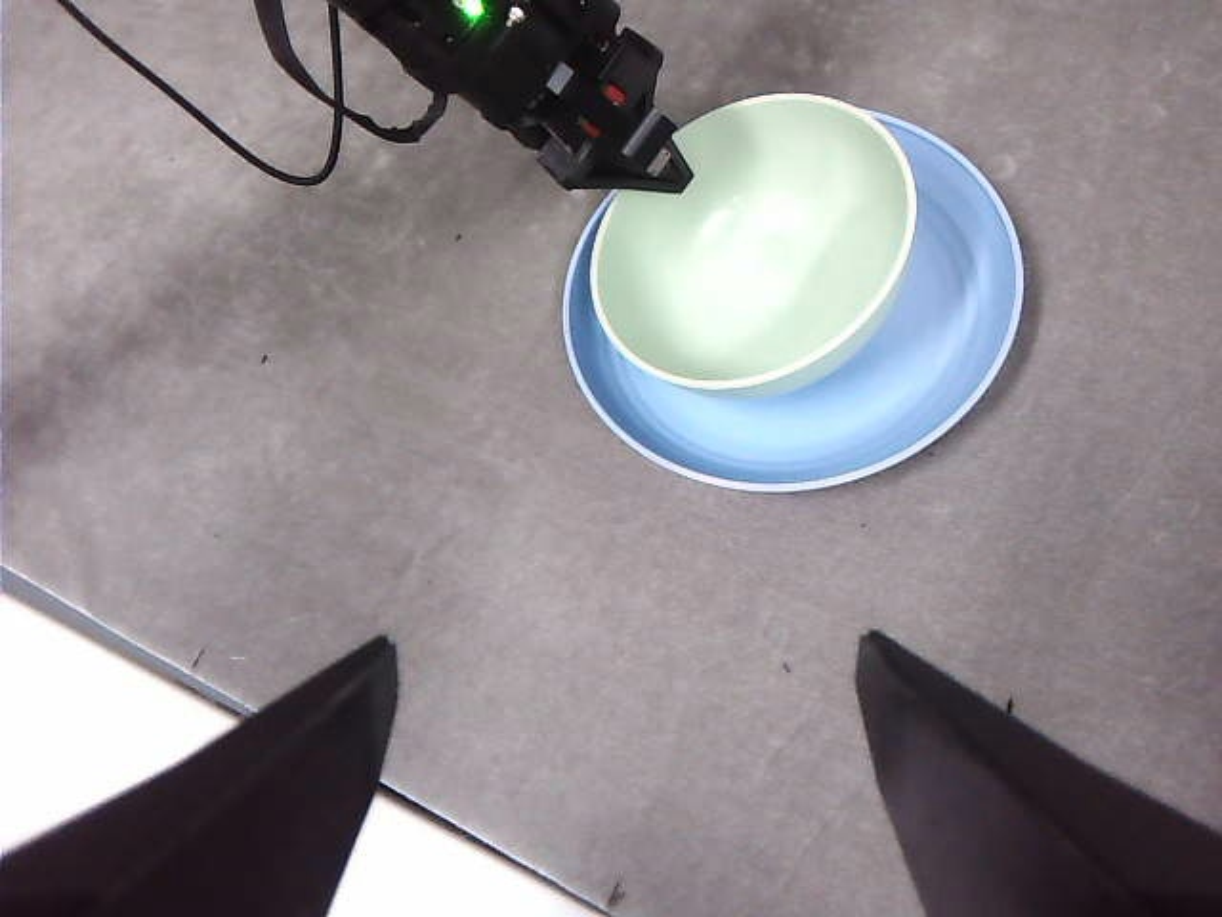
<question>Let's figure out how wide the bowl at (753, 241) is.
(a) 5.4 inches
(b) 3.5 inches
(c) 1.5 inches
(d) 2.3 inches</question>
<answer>a</answer>
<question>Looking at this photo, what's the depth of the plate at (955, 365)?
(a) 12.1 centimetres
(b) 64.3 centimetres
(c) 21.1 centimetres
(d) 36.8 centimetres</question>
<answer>d</answer>
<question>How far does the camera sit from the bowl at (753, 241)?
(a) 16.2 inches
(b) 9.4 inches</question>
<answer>a</answer>
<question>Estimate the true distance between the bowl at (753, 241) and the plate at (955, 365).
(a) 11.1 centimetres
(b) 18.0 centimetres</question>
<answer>a</answer>
